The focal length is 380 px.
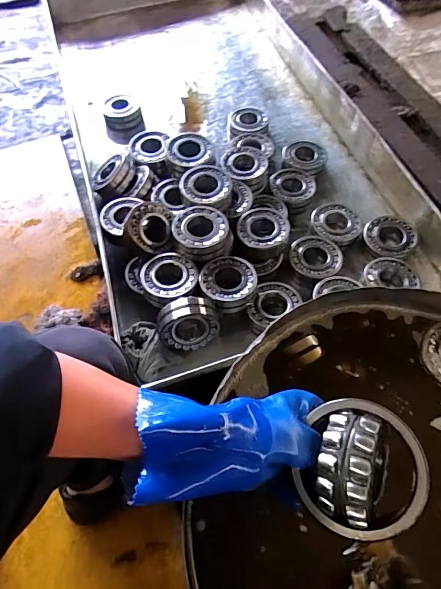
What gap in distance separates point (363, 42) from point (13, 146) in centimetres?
107.6

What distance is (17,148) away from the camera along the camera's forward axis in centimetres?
114.5

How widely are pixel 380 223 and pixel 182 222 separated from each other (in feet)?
1.354

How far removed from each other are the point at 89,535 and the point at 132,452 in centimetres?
48.8

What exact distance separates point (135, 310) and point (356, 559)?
1.869 feet

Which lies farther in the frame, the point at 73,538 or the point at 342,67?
the point at 342,67

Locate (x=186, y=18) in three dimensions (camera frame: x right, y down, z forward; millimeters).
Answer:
(-106, -862, 1187)

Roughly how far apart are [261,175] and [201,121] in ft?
1.008

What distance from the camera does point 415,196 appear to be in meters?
0.772

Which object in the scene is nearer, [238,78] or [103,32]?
[238,78]

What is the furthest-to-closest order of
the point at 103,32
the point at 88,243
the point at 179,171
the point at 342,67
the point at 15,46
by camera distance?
1. the point at 15,46
2. the point at 103,32
3. the point at 342,67
4. the point at 88,243
5. the point at 179,171

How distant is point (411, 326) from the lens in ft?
1.790

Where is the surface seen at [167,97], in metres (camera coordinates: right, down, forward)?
(-0.161, -0.594, 1.144)

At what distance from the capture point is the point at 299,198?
2.732 feet

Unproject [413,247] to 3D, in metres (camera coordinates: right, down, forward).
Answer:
(0.392, -0.096, 0.771)

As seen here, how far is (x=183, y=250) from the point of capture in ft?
2.376

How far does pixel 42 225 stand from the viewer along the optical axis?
985 mm

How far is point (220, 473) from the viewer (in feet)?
1.017

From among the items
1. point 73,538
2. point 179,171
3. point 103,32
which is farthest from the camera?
point 103,32

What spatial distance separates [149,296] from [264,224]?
0.272m

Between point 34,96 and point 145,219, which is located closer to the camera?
point 145,219

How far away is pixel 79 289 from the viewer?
2.940 feet

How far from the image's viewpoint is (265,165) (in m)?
0.819
